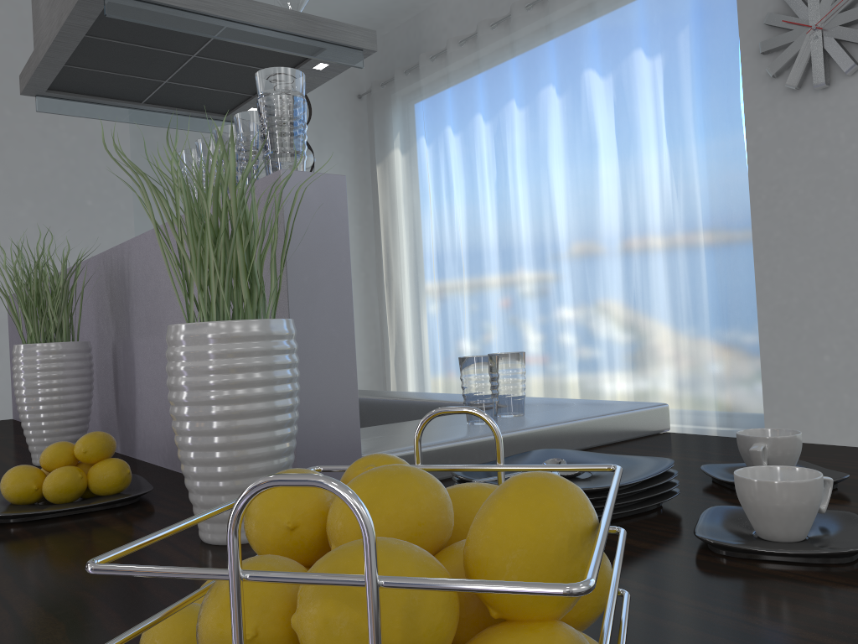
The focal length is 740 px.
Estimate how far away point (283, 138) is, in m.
1.036
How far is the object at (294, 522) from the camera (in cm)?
38.4
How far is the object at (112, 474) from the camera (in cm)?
106.8
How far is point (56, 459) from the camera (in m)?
1.060
